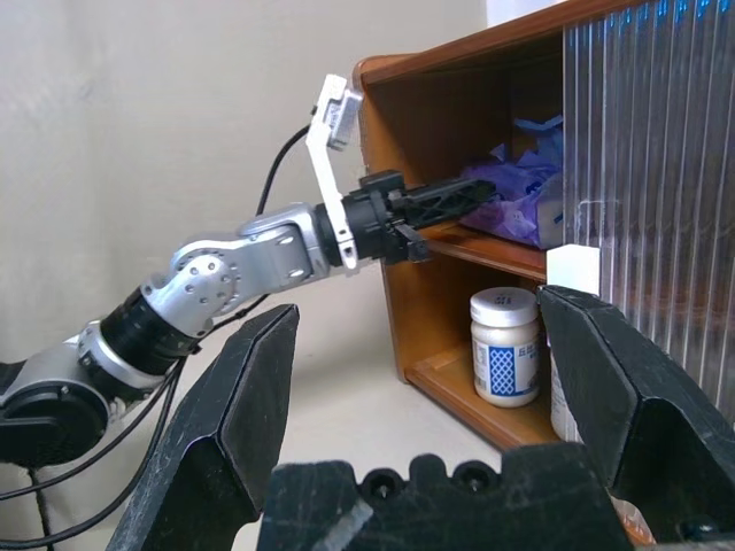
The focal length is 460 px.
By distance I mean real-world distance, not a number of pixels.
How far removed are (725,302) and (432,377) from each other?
242 millimetres

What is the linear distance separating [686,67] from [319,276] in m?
0.216

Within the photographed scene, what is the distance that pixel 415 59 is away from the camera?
28.9cm

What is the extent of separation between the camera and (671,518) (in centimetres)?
6.6

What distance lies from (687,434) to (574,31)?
0.614 feet

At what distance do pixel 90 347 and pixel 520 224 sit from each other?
0.933 ft

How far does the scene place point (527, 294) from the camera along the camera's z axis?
1.120ft

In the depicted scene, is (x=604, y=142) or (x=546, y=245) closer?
(x=604, y=142)

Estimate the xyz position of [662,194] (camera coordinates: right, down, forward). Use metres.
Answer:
(0.118, -0.032, 0.176)

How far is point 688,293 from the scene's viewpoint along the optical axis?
0.177 meters

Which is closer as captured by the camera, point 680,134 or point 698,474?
point 698,474

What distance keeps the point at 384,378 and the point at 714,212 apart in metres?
0.298

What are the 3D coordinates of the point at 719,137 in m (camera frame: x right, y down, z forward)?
(0.124, -0.048, 0.155)

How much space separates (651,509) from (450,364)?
344 millimetres

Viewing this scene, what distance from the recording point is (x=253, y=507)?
7.4 centimetres

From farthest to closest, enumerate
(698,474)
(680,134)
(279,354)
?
(680,134)
(279,354)
(698,474)

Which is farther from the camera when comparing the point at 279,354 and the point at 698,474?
the point at 279,354

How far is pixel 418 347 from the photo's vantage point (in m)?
0.413

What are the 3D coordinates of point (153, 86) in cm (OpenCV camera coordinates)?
(-28.9, -26.1, 61.7)

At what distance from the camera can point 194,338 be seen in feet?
0.950

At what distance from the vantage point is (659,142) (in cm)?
17.2

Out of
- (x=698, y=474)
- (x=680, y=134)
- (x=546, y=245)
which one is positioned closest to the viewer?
(x=698, y=474)

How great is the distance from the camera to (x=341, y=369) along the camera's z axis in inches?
17.19
